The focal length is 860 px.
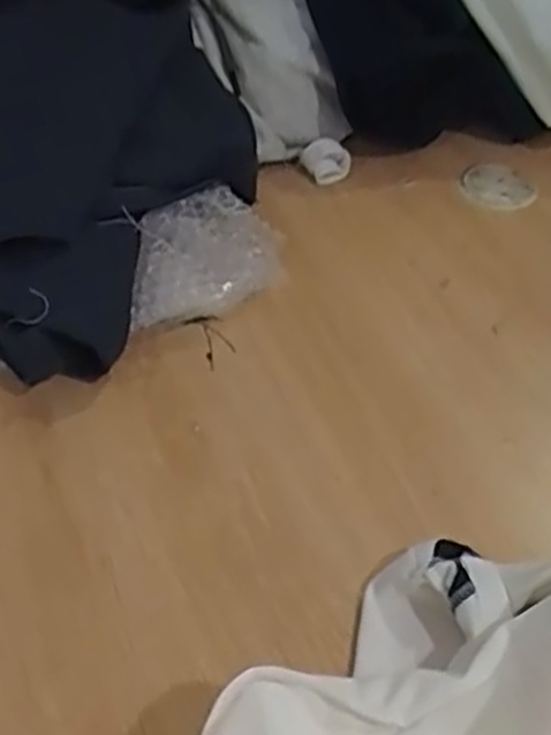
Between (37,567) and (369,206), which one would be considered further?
(369,206)

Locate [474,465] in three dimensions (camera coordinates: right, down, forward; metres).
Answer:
(0.119, 0.059, 0.503)

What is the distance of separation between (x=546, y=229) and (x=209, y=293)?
0.275 meters

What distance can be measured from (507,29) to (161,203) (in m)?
0.336

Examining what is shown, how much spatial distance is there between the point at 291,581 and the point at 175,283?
216mm

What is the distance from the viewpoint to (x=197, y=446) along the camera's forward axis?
20.23 inches

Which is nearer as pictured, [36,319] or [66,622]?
[66,622]

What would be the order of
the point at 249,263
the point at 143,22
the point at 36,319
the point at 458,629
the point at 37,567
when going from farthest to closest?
the point at 143,22
the point at 249,263
the point at 36,319
the point at 37,567
the point at 458,629

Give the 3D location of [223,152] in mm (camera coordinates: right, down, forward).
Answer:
(-37, -158, 636)

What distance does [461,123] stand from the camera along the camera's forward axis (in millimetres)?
726

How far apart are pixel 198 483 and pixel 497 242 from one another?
310 mm

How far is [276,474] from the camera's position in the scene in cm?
49.9

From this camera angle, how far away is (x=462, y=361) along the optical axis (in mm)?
559

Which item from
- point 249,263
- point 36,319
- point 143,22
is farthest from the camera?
point 143,22

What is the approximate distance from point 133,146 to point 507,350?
29.0cm

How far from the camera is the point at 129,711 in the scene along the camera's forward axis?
0.407m

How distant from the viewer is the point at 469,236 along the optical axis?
25.65 inches

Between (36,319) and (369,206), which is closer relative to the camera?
(36,319)

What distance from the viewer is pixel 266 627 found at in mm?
437

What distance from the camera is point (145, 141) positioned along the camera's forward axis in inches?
23.66

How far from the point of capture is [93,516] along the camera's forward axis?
0.477 m

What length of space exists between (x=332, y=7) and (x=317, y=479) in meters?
0.412

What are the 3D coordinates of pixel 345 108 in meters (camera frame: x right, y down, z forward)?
(0.060, -0.218, 0.715)
